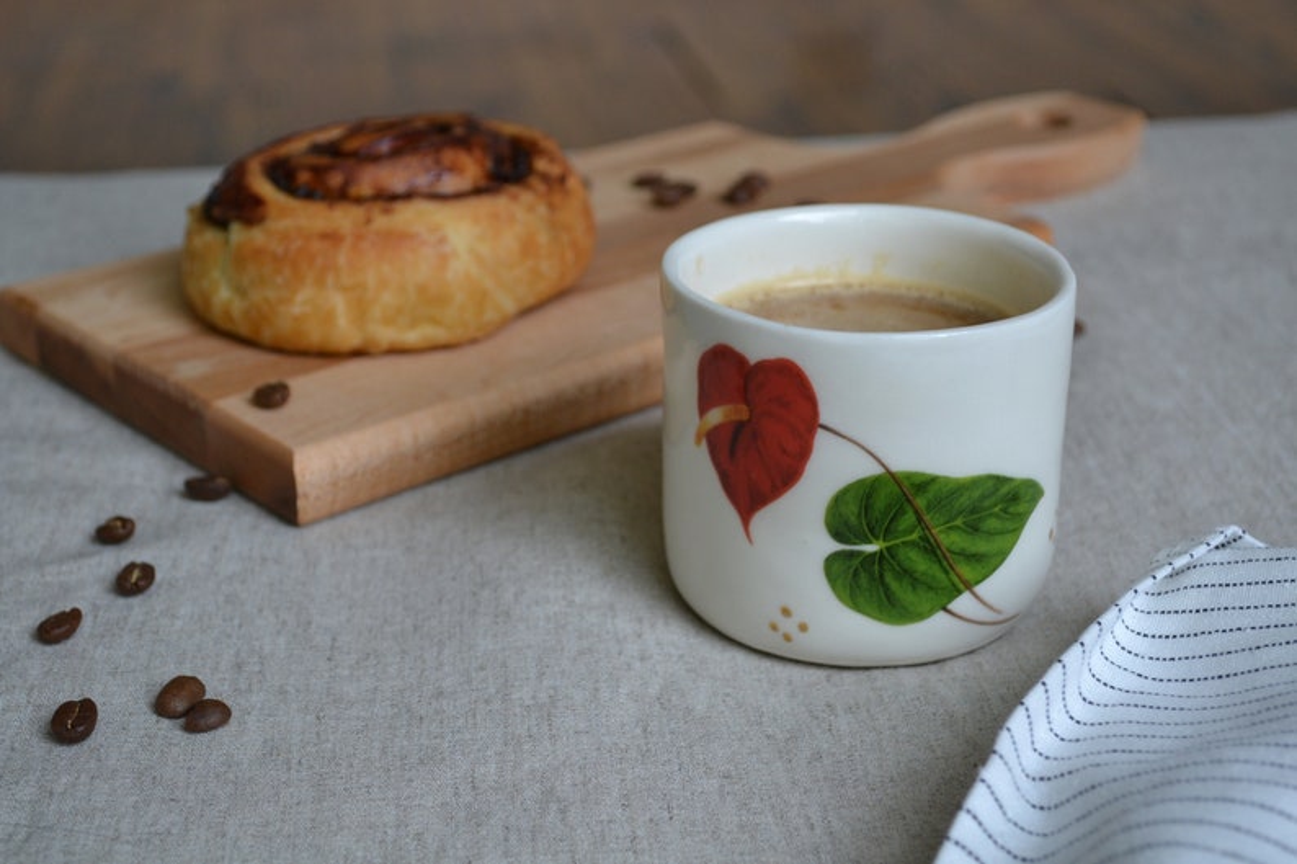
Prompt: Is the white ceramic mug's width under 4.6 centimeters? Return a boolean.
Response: False

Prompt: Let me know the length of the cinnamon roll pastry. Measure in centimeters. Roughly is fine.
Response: 10

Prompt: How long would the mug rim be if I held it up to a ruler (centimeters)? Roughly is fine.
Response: 8

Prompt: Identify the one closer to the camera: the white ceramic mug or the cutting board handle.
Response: white ceramic mug

